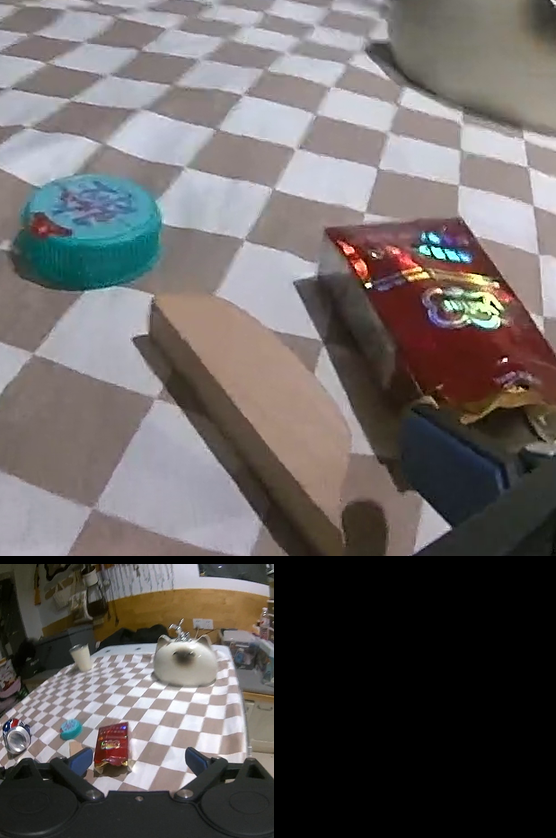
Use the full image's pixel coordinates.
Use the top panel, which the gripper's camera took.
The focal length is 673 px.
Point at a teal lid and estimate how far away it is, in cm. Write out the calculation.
Position in the image: (93, 230)
Endpoints: (19, 227), (160, 238)
Apparent size = sqrt((160 - 19)**2 + (238 - 227)**2) = 141 px
Real size ~ 4.8 cm
Distance from the camera = focal length * real size / apparent size = 673 * 4.8 / 141 = 22.9 cm
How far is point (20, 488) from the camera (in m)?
0.155
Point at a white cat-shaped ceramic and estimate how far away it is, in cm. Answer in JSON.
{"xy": [517, 48], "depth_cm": 34.3}
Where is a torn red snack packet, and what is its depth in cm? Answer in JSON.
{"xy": [445, 318], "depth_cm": 17.9}
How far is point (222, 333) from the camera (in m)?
0.191
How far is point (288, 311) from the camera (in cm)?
21.6
